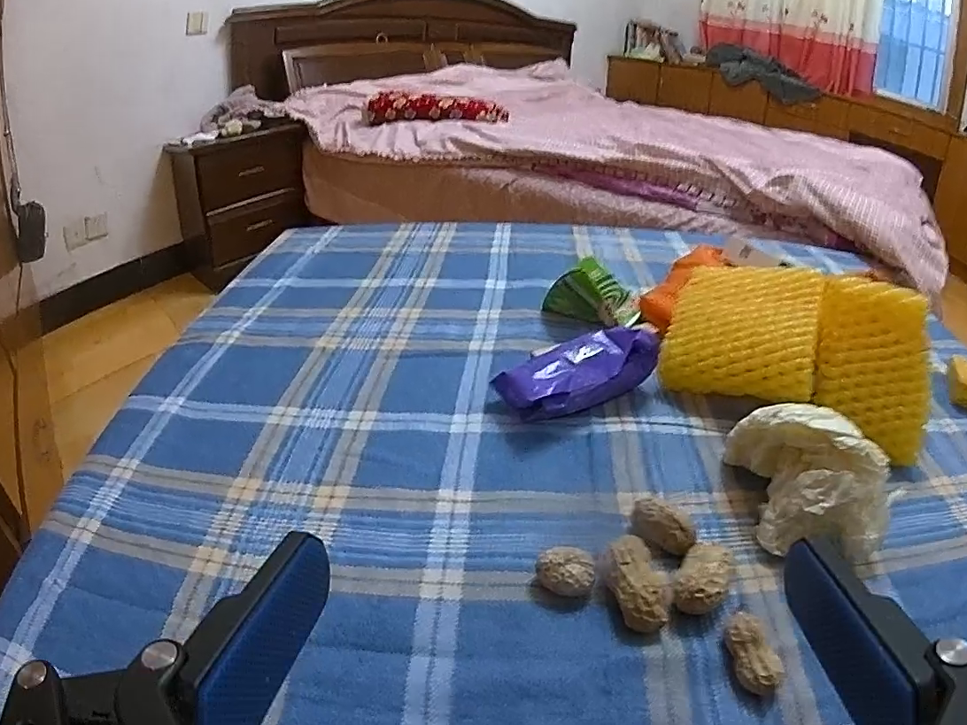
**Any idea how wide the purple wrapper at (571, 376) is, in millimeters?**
32mm, roughly.

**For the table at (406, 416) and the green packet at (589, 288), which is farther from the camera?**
The green packet is the farther one.

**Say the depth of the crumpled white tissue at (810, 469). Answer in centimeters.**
Maybe 17.7cm.

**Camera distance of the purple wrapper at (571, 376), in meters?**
About 0.233m.

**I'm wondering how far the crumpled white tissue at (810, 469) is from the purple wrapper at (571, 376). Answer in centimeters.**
About 10.6cm.

